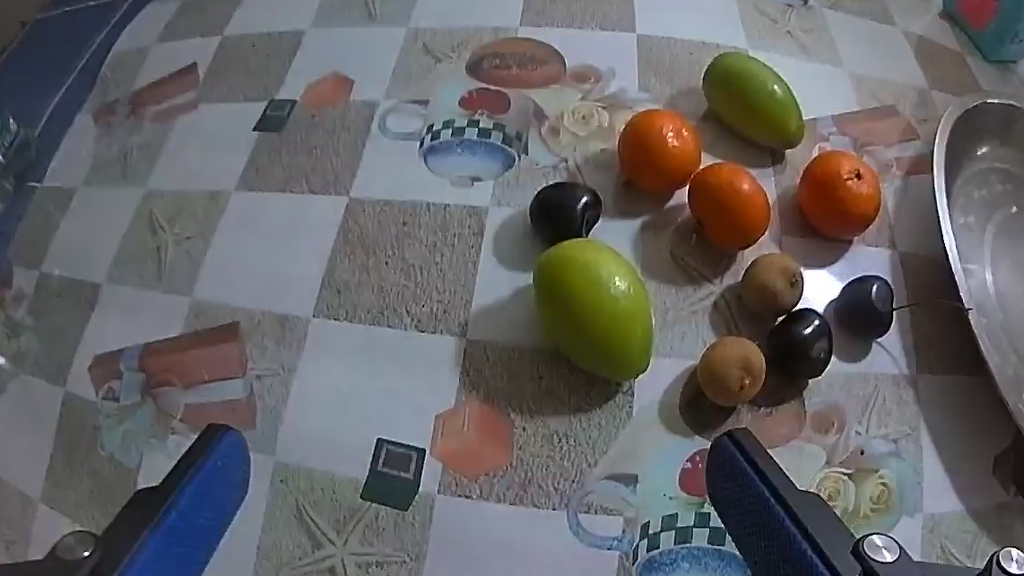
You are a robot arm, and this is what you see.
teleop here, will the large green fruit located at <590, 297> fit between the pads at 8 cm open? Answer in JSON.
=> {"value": true}
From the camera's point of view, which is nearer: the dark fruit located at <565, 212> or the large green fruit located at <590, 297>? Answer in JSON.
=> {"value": "large green fruit"}
